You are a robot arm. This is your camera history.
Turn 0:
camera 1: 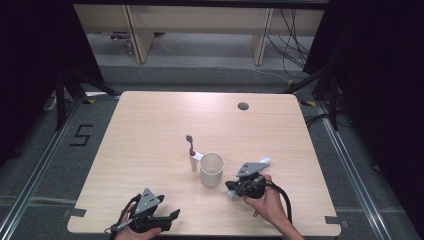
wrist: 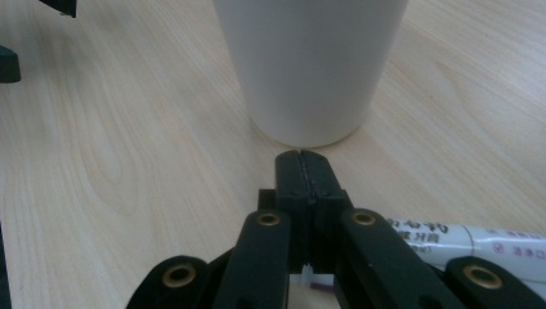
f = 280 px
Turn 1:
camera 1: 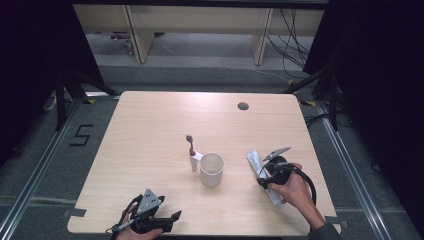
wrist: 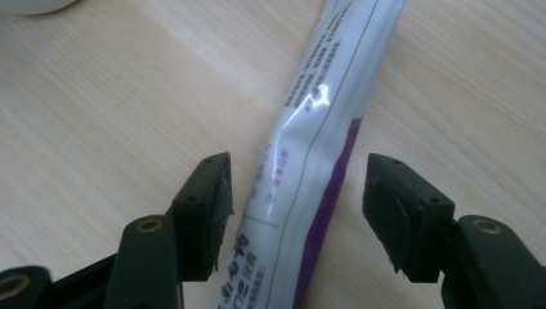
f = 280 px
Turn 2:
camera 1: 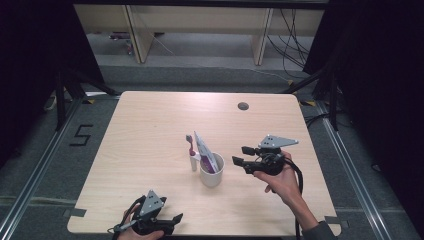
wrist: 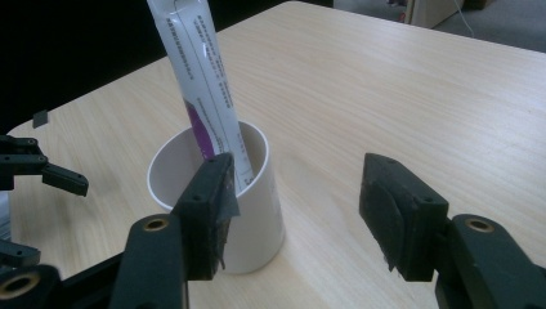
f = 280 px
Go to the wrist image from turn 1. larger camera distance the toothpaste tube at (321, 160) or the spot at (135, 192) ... The spot at (135, 192).
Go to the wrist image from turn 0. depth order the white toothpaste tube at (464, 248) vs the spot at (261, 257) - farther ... The white toothpaste tube at (464, 248).
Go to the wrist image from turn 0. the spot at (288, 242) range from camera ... 6.1 cm.
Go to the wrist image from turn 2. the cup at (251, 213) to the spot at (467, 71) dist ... 34.2 cm.
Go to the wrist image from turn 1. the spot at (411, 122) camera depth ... 13.1 cm.
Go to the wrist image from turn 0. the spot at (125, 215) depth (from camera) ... 14.5 cm.
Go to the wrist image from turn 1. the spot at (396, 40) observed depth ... 13.7 cm.
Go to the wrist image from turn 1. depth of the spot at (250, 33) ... 13.9 cm.
